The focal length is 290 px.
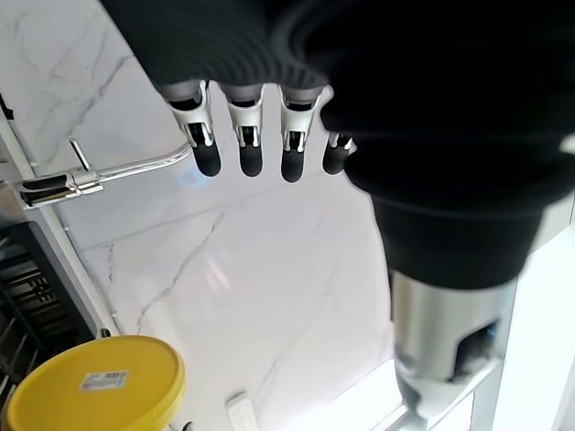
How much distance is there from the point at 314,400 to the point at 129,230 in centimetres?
85.8

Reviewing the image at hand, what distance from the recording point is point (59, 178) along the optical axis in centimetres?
42.4

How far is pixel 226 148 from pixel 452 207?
2.164 feet

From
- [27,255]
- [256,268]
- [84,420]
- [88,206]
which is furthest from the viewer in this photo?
[256,268]

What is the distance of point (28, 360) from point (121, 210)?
293 mm

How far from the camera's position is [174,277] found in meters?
0.67

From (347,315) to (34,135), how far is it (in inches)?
36.89

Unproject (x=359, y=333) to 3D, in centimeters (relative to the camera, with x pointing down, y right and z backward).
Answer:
(43.7, 26.4, -103.4)

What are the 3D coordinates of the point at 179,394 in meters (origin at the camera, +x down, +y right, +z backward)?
(0.213, -0.129, -0.332)

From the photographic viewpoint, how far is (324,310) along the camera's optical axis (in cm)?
92.7

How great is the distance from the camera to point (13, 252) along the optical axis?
0.39 m

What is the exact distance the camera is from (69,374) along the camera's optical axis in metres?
0.34

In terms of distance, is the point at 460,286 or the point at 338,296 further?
the point at 338,296

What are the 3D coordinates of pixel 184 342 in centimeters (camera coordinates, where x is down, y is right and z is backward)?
(32.2, -26.2, -71.5)

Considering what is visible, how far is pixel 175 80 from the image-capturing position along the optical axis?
81 mm

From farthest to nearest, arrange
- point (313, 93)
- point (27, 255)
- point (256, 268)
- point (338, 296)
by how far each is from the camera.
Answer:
point (338, 296) > point (256, 268) > point (27, 255) > point (313, 93)

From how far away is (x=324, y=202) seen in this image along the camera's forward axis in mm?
833

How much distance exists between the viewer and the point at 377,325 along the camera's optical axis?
107.7 centimetres

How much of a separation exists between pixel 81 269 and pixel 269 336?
0.52 metres

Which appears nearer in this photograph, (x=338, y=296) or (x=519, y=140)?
(x=519, y=140)

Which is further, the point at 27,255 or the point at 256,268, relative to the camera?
the point at 256,268

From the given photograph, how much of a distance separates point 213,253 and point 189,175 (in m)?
0.20

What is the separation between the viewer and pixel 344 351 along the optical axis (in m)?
1.02
